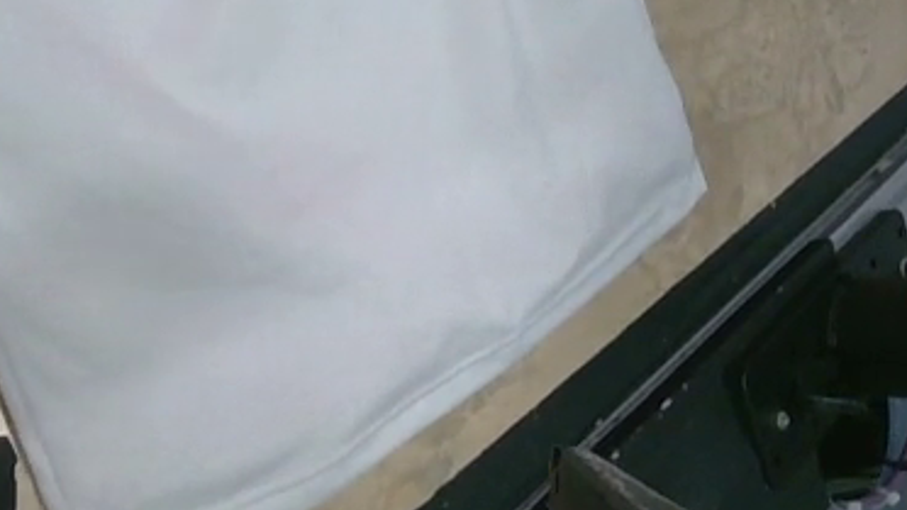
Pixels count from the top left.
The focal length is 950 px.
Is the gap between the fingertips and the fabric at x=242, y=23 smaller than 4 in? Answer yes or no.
No
